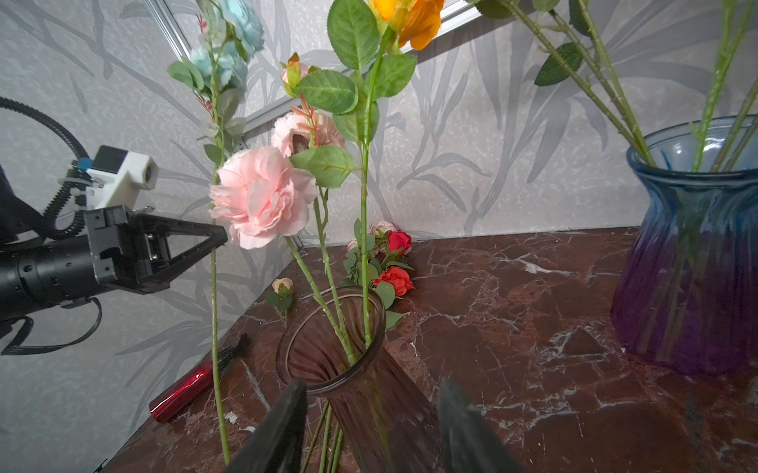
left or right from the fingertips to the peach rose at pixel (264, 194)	left
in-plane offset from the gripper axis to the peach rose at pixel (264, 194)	left 6.8 centimeters; up 3.1 centimeters
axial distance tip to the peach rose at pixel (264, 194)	11.3 centimeters
